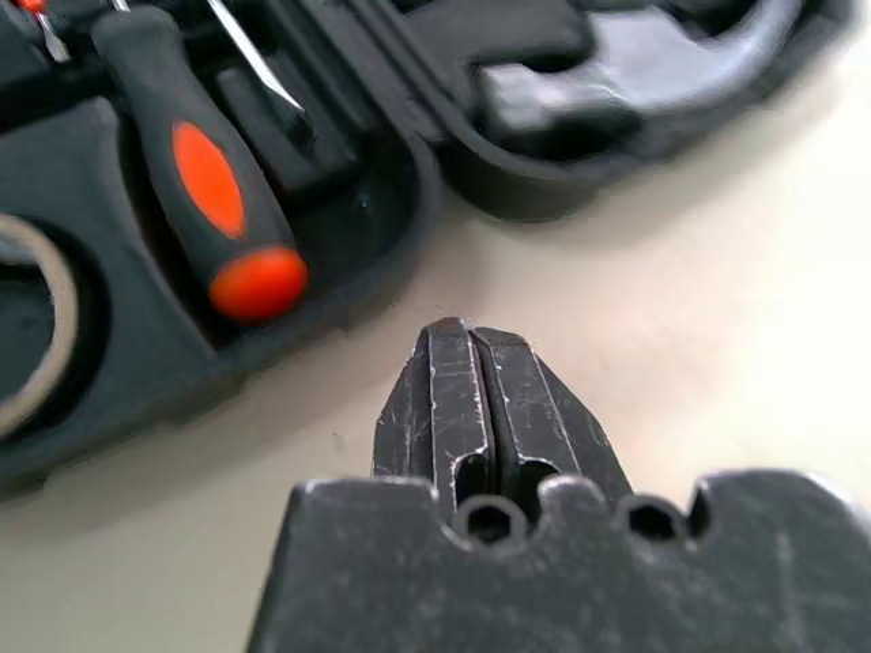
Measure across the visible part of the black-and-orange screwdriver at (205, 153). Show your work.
Real span ~ 2.5 cm
Opposite edges: (151, 181), (240, 136)
Apparent span = sqrt((240 - 151)**2 + (181 - 136)**2) = 100 px
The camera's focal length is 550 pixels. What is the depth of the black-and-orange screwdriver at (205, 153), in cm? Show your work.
Distance from the camera = focal length * real span / apparent span = 550 * 2.5 / 100 = 13.8 cm
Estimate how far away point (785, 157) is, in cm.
16.3
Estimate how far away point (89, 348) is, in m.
0.11
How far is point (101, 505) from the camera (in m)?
0.12
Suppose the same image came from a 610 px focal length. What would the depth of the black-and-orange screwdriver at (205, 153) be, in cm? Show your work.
Distance from the camera = focal length * real span / apparent span = 610 * 2.5 / 100 = 15.2 cm
